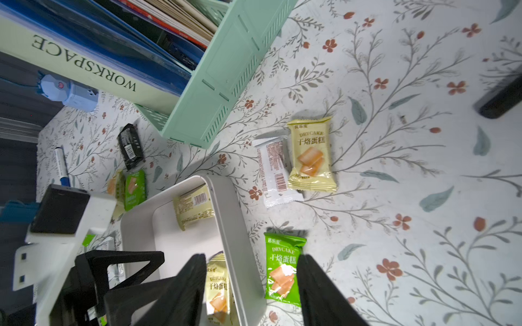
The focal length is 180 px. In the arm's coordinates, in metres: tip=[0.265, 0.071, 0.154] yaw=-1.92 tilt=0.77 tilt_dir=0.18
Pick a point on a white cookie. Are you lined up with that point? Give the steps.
White cookie: pixel (275, 172)
Spot straight below the gripper: (306, 224)
Error right in the picture ≈ -0.034 m
Error up in the picture ≈ 0.060 m
Picture right, in the arm's axes = (cos(yaw), sin(yaw)) = (cos(-1.92), sin(-1.92)) = (-0.342, -0.940)
Picture up, in the arm's axes = (-sin(yaw), cos(yaw)) = (0.940, -0.342)
Move = error right * picture right + error up * picture up = -0.034 * (-0.342, -0.940) + 0.060 * (0.940, -0.342) = (0.068, 0.011) m
New position = tip + move = (0.265, 0.071) + (0.068, 0.011) = (0.333, 0.082) m
Length of the move = sqrt(0.068^2 + 0.011^2) = 0.069 m
Lined up (within 0.02 m)? 0.069 >= 0.02, so no
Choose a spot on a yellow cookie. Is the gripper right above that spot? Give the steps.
Yellow cookie: pixel (311, 155)
Spot straight below the gripper: (306, 224)
Error right in the picture ≈ 0.012 m
Error up in the picture ≈ 0.077 m
Picture right, in the arm's axes = (cos(yaw), sin(yaw)) = (cos(-1.92), sin(-1.92)) = (-0.342, -0.940)
Picture up, in the arm's axes = (-sin(yaw), cos(yaw)) = (0.940, -0.342)
Move = error right * picture right + error up * picture up = 0.012 * (-0.342, -0.940) + 0.077 * (0.940, -0.342) = (0.068, -0.038) m
New position = tip + move = (0.265, 0.071) + (0.068, -0.038) = (0.333, 0.033) m
Length of the move = sqrt(0.068^2 + (-0.038)^2) = 0.078 m
Lined up (within 0.02 m)? 0.078 >= 0.02, so no
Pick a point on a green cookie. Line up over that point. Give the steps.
Green cookie: pixel (282, 271)
Spot straight below the gripper: (306, 224)
Error right in the picture ≈ -0.028 m
Error up in the picture ≈ -0.051 m
Picture right, in the arm's axes = (cos(yaw), sin(yaw)) = (cos(-1.92), sin(-1.92)) = (-0.342, -0.940)
Picture up, in the arm's axes = (-sin(yaw), cos(yaw)) = (0.940, -0.342)
Move = error right * picture right + error up * picture up = -0.028 * (-0.342, -0.940) + (-0.051) * (0.940, -0.342) = (-0.038, 0.044) m
New position = tip + move = (0.265, 0.071) + (-0.038, 0.044) = (0.227, 0.115) m
Length of the move = sqrt((-0.038)^2 + 0.044^2) = 0.058 m
Already lined up (within 0.02 m)? 0.058 >= 0.02, so no
